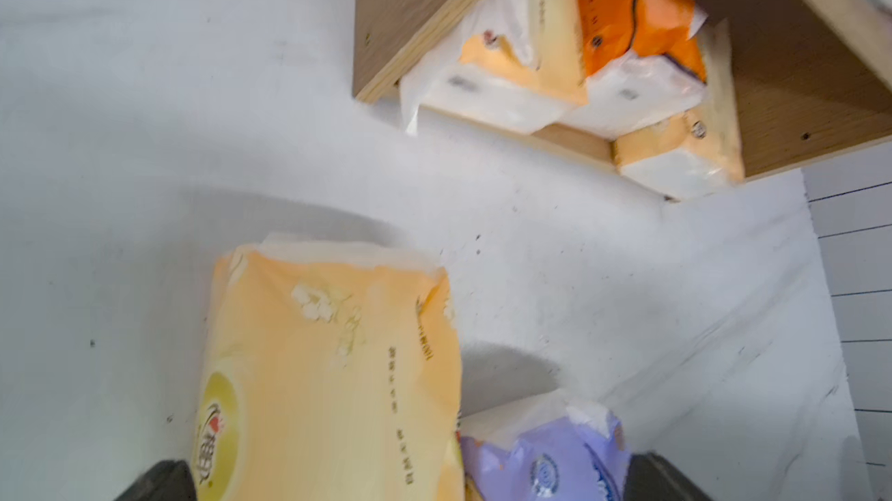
If the peach-orange pack at [328, 426] were knocked directly away from the bottom tier at [812, 84], would it slide toward the right or left edge of the picture? -> left
In the OpenGL convention, where the camera looks down the negative z axis, which object has the more negative z value, the peach-orange pack at [328, 426] or the bottom tier at [812, 84]? -> the bottom tier
In a sideways sweep starting at the far right edge of the camera view, does the gripper line up with the bottom tier at [812, 84] after or before its current spot? -> before
In a depth map from this camera where larger values mean farther, would the peach-orange pack at [328, 426] have a smaller value than the bottom tier at [812, 84]? -> yes
